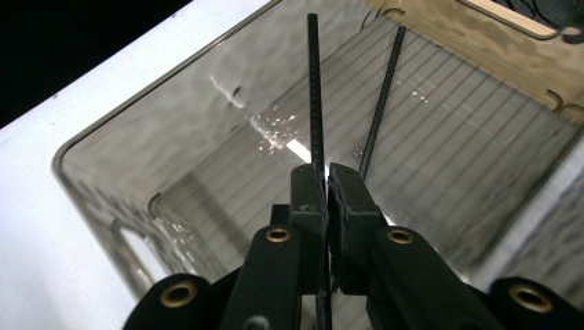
From the lens, the surface at column 64, row 286 is about 18.6 cm away.
The range from the camera to the surface at column 453, row 79 is 21.7 cm.
Comparing the ribbed bin floor at column 442, row 138 and the surface at column 97, row 235, the smaller distance from the camera belongs to the surface at column 97, row 235.
The camera's distance to the surface at column 110, row 198 comes out to 15.3 cm.
Straight-line distance, the surface at column 453, row 79 to the ribbed bin floor at column 442, row 138: 5.2 cm.
